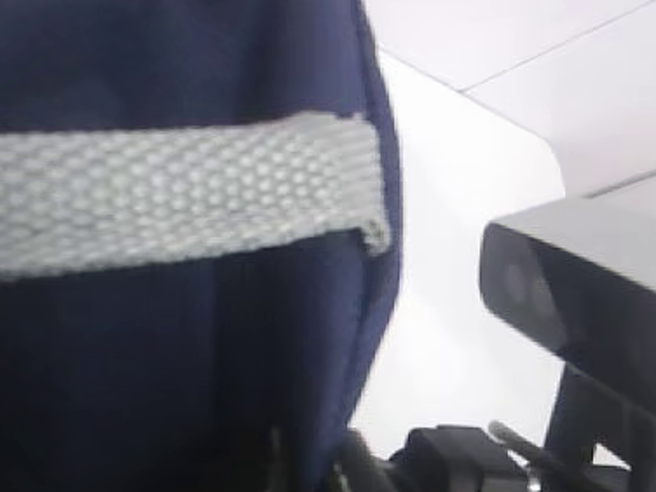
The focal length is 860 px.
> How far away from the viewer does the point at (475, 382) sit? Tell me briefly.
Around 66.6 centimetres.
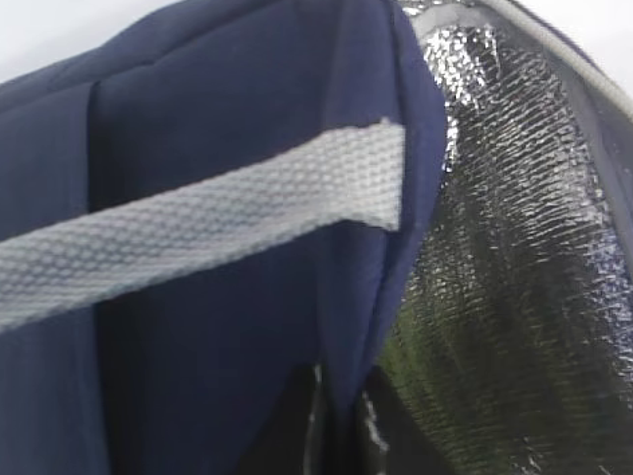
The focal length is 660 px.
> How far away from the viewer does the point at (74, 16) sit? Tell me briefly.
Around 34.9 centimetres.
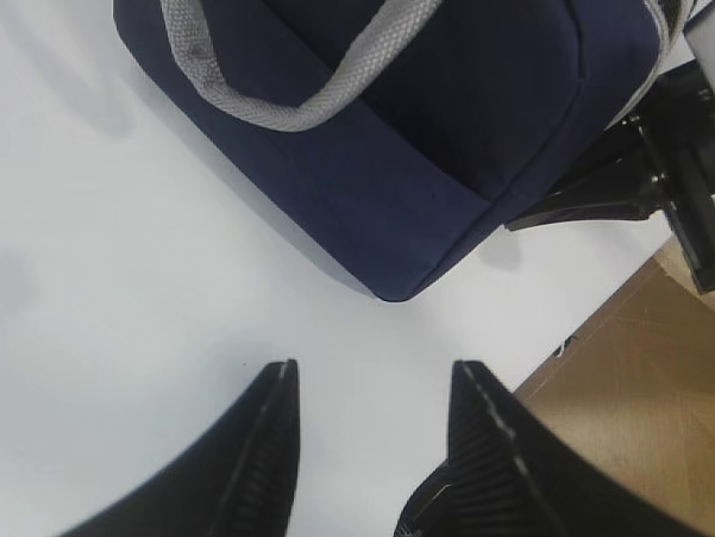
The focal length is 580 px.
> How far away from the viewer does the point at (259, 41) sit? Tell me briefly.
Around 25.1 centimetres.
